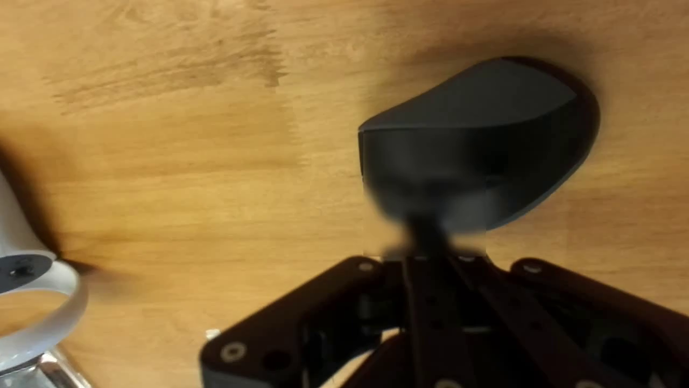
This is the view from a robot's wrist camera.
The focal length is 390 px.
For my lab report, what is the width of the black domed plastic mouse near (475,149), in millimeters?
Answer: About 65 millimeters
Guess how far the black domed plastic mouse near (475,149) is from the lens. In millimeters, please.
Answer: About 155 millimeters
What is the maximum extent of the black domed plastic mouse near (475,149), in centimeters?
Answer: About 10.1 centimeters
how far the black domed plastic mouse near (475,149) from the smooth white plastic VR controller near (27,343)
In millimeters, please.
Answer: About 285 millimeters
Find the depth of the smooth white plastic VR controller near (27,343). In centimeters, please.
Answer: About 24.5 centimeters
